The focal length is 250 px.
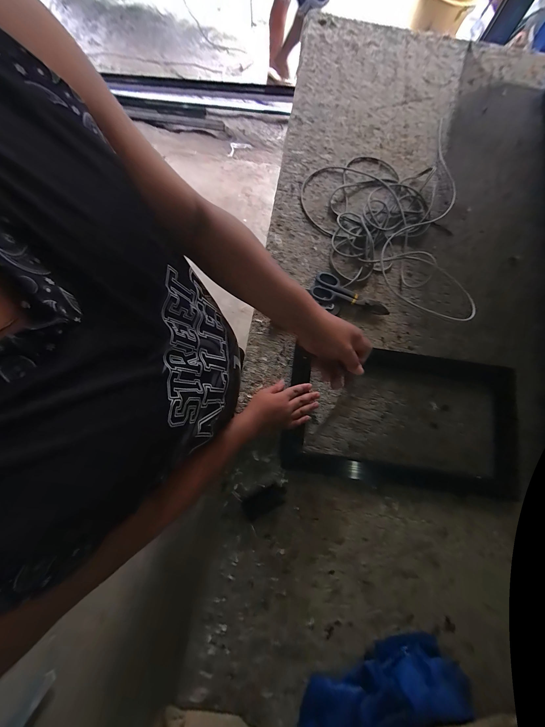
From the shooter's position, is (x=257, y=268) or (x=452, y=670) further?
(x=452, y=670)

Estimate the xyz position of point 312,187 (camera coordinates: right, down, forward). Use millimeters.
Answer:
(111, -484, 685)

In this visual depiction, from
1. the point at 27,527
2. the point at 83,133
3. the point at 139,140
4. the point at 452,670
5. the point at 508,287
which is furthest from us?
the point at 508,287

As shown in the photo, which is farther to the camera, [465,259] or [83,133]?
[465,259]

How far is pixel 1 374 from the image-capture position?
130 millimetres

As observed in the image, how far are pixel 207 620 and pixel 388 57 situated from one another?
1.58m

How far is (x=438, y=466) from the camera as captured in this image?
54.9cm

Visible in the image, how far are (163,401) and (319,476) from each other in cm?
43.2

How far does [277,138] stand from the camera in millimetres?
1928

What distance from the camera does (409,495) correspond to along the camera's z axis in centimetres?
54.1

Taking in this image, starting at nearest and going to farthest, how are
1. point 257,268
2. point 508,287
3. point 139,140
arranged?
point 139,140 < point 257,268 < point 508,287

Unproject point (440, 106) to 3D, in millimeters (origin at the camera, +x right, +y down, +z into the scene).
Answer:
(507, -777, 753)

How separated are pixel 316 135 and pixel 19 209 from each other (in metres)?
0.86

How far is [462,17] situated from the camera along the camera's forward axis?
1.55 metres

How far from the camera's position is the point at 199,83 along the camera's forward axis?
1.79 metres

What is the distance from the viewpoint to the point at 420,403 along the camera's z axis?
0.58 meters

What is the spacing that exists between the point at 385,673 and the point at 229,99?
2.96 metres

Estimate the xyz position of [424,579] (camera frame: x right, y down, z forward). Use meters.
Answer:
(0.315, 0.447, 0.516)

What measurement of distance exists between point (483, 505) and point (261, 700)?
1.890ft

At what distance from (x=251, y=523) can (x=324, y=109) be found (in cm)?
112.8

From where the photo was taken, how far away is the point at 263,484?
21.36 inches

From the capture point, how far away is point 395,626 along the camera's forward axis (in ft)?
1.61

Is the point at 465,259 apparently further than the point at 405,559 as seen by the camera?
Yes
